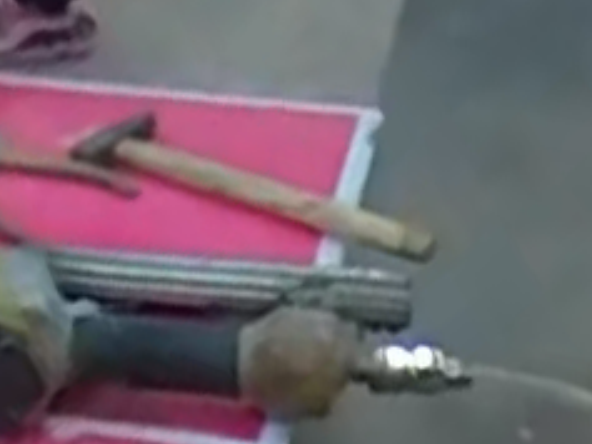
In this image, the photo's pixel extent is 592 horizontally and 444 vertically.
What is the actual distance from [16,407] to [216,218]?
0.786 ft

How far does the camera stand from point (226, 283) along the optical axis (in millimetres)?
806

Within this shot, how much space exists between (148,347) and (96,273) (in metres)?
0.080

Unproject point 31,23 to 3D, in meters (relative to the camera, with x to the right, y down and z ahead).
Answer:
(-0.199, -0.150, 1.111)

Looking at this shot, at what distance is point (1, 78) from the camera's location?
106.5 cm

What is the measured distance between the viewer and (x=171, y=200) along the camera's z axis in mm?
902

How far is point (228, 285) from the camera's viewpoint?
80.4 centimetres

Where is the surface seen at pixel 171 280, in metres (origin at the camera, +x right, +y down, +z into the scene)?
(-0.068, 0.032, 0.802)

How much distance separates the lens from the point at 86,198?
2.991ft

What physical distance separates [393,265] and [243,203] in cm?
11.9

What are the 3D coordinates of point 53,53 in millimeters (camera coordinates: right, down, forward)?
(-184, -128, 1119)

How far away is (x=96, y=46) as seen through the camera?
1.125 meters

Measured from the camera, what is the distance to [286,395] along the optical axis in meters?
0.698

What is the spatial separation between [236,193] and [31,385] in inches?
10.70

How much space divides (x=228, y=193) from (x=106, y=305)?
192 mm

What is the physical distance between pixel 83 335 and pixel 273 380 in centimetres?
9.3

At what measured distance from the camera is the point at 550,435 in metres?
1.853

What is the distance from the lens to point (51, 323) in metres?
0.685
